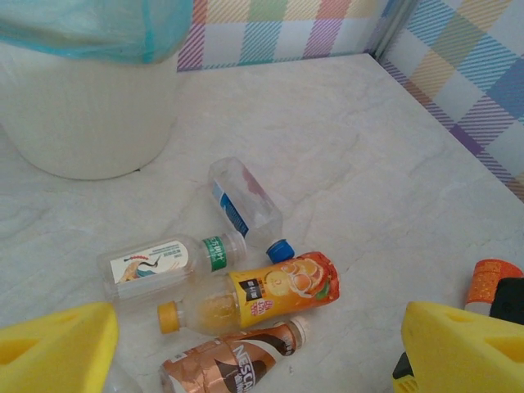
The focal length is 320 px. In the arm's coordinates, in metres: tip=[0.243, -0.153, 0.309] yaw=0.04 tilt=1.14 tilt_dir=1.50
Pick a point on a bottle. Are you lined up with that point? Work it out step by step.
Bottle: pixel (242, 200)
Spot straight below the gripper: below the image
Offset right in the image ≈ 0.037 m
Offset up in the image ≈ 0.230 m
Image right, in the arm's axes = (cos(yaw), sin(yaw)) = (cos(0.04), sin(0.04)) = (0.999, 0.040)
Image up, in the arm's axes = (-sin(yaw), cos(yaw)) = (-0.040, 0.999)
Move = offset right × image right + offset up × image up = 0.037 × (0.999, 0.040) + 0.230 × (-0.040, 0.999) = (0.028, 0.231) m
New position = tip + move = (0.243, -0.153) + (0.028, 0.231) = (0.271, 0.078) m
Length of the move = √(0.028² + 0.231²) = 0.233 m
Lined up (within 0.02 m)? 0.233 ≥ 0.02, so no
